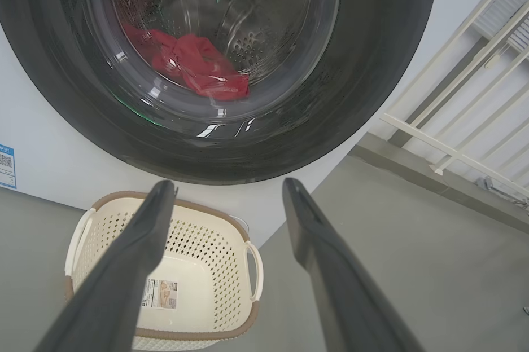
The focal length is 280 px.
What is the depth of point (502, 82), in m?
1.321
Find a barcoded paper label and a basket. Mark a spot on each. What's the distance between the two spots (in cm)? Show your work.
Barcoded paper label: at (161, 289), depth ≈ 53.8 cm
Basket: at (198, 310), depth ≈ 53.6 cm
Offset in the image plane ≈ 8.4 cm
Depth offset = 53.8 − 53.6 = 0.2 cm
Total distance = √(offset in the image plane² + depth offset²) = √(8.4² + 0.2²) = 8.4 cm
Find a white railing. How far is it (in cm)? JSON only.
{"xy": [512, 136], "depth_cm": 147.4}
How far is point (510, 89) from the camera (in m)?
1.336
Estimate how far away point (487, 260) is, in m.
1.231
